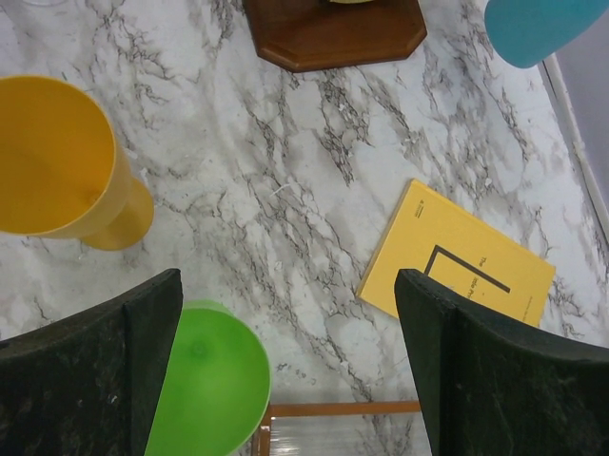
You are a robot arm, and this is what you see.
i need the depth for the spot at pixel (360, 241)
Give it in centimetres. -> about 40.7 cm
Please tell me the depth of the spot at pixel (279, 210) as seen from the camera. Give it in centimetres. -> about 38.9 cm
Judging from the image, how far is the spot at pixel (144, 123) from the spot at pixel (217, 410), in centimetres? -> about 27.7 cm
Estimate the camera's range to the spot at pixel (461, 101). Give it in centimetres. -> about 46.8 cm
Which is farther from the spot the photo was taken from, the spot at pixel (502, 32) or the spot at pixel (53, 333)? -> the spot at pixel (502, 32)
